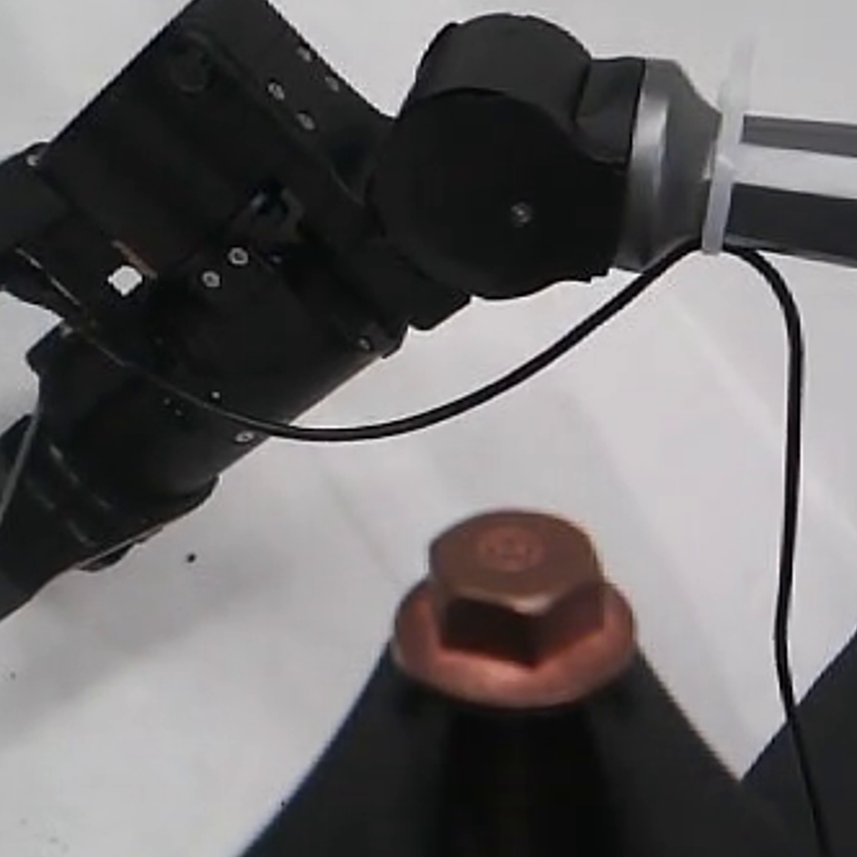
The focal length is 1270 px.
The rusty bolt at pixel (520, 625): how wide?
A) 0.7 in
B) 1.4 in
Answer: A) 0.7 in
